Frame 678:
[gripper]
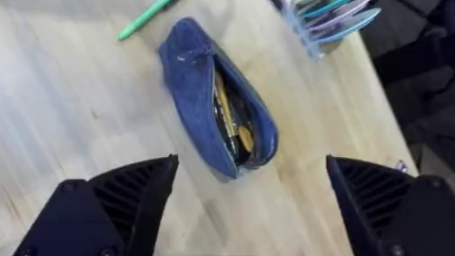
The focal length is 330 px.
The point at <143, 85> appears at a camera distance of 48.2 centimetres.
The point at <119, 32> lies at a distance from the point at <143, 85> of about 8.1 centimetres.
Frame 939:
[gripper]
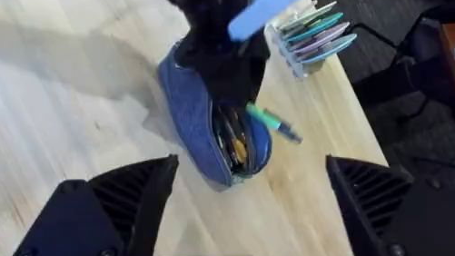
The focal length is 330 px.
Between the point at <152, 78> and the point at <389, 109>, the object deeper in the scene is the point at <389, 109>.
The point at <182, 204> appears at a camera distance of 50.4 centimetres.
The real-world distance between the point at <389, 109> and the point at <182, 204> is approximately 200.4 centimetres.
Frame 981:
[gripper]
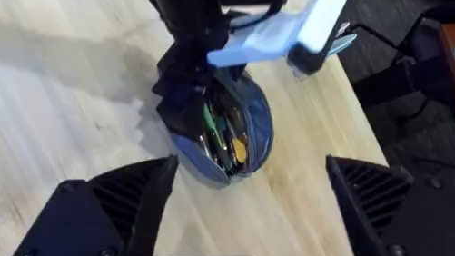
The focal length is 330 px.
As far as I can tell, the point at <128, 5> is 53.7 centimetres from the camera.
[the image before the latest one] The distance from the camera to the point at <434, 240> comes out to 10.6 centimetres.
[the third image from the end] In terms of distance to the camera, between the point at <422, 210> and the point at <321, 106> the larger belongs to the point at <321, 106>.
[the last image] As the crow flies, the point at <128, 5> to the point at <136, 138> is 21.2 centimetres.
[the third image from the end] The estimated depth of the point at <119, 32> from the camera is 47.8 centimetres.
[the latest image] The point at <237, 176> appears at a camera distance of 52.0 centimetres.
